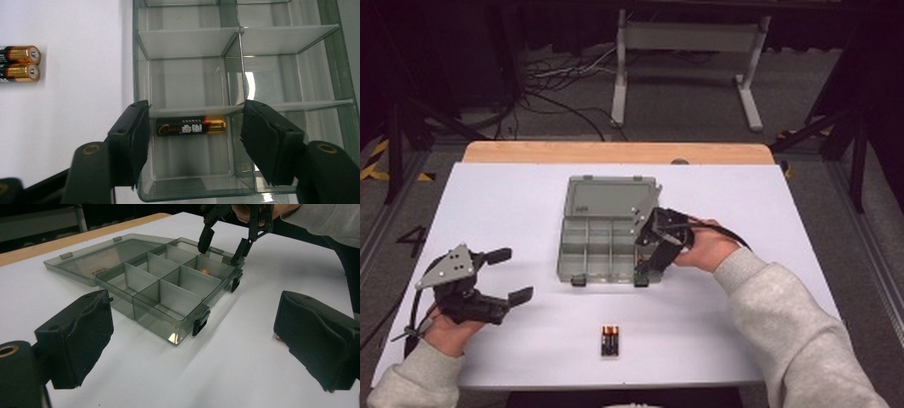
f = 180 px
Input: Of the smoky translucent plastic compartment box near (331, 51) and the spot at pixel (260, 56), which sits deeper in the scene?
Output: spot at pixel (260, 56)
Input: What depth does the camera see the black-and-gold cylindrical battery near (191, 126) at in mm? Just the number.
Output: 121
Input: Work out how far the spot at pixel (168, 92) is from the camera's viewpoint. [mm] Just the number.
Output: 147
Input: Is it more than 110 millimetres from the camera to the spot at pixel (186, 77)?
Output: yes
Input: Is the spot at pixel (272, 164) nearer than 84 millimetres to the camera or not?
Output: yes
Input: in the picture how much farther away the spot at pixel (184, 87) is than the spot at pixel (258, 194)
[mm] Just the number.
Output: 50
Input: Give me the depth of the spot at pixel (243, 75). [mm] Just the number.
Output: 112
